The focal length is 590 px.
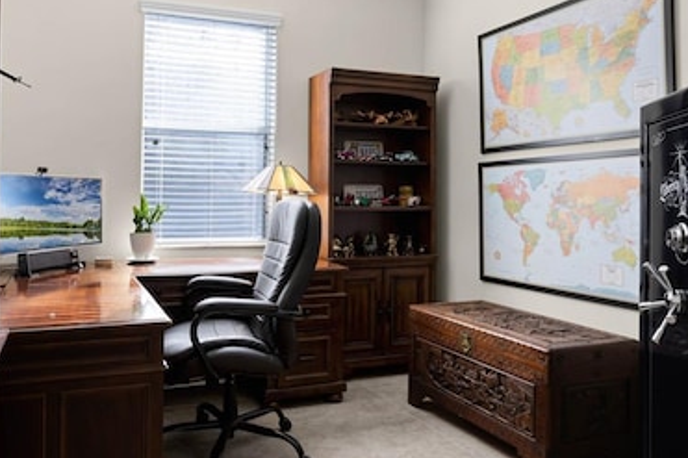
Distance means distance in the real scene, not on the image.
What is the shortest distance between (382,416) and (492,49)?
246 centimetres

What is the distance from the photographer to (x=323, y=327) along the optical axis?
145 inches

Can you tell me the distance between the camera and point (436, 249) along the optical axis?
14.6 ft

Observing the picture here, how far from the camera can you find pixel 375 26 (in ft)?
14.8

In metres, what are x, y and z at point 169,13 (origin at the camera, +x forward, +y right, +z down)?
(3.79, -1.18, -1.45)

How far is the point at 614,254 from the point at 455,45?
6.50 ft

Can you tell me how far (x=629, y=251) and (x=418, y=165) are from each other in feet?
5.79

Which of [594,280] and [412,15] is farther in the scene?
[412,15]

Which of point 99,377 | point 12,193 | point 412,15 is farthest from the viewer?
point 412,15

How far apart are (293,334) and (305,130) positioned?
195 centimetres

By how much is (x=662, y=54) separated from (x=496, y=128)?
1158 mm

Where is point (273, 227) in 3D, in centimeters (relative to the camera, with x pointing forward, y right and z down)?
(311, -38, -1)

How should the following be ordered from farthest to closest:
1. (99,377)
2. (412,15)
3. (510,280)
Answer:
(412,15), (510,280), (99,377)

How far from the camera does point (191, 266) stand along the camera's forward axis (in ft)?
11.6

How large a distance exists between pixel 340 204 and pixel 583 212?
5.11 feet

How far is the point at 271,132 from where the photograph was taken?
4.20m

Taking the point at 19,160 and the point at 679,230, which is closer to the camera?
the point at 679,230

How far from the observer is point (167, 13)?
12.4 feet

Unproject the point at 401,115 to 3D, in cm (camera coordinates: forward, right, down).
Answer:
(439, 41, -84)

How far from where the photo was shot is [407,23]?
4.64m

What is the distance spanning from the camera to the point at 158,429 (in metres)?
1.98

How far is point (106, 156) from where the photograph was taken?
144 inches

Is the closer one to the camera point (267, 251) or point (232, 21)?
point (267, 251)
